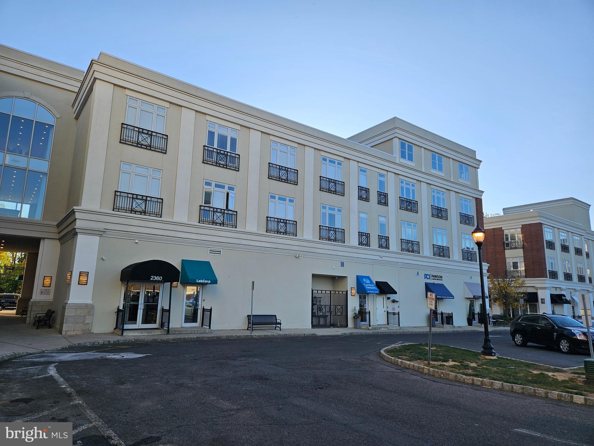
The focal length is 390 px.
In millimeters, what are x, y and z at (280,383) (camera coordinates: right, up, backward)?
(-386, -3773, -9281)

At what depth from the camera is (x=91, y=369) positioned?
401 inches

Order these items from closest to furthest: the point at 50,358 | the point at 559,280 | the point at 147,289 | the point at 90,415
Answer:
the point at 90,415
the point at 50,358
the point at 147,289
the point at 559,280

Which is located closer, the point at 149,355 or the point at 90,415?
the point at 90,415

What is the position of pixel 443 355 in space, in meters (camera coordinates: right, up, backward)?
(5.22, -4.73, -14.09)

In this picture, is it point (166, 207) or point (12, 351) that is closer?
point (12, 351)

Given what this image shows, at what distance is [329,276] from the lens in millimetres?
28656

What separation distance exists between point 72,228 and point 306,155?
50.6ft

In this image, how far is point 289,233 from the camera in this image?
26062mm

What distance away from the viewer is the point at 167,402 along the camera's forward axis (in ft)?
23.8

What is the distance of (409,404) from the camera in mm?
7930

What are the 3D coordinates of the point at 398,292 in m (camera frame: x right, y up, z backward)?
(8.13, -5.59, -31.70)

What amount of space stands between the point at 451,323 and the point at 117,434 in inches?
1351

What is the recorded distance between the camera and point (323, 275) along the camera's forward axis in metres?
27.7

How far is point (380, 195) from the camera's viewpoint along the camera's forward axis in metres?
32.4

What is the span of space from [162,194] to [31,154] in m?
10.5

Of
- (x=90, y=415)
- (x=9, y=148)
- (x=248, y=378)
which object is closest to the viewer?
(x=90, y=415)

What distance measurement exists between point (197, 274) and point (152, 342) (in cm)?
491

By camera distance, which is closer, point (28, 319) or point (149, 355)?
point (149, 355)

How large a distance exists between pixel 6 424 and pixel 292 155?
76.9ft

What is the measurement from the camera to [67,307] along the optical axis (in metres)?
17.7

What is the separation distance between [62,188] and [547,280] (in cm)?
5383

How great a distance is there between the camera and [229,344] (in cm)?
1658
